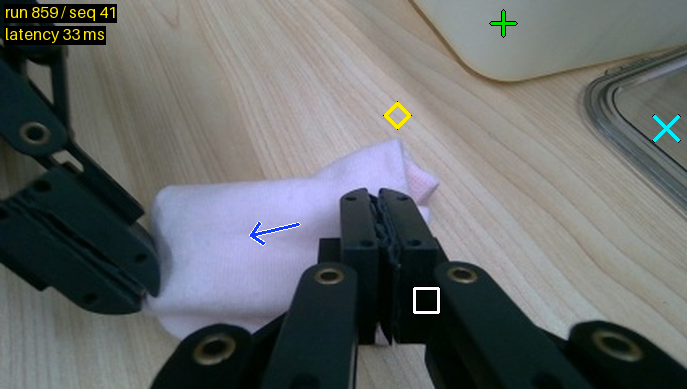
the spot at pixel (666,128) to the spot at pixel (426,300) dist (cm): 19.5
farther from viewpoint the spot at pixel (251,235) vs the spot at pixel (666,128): spot at pixel (666,128)
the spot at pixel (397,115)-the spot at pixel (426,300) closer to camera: spot at pixel (426,300)
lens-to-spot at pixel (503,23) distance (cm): 16.0
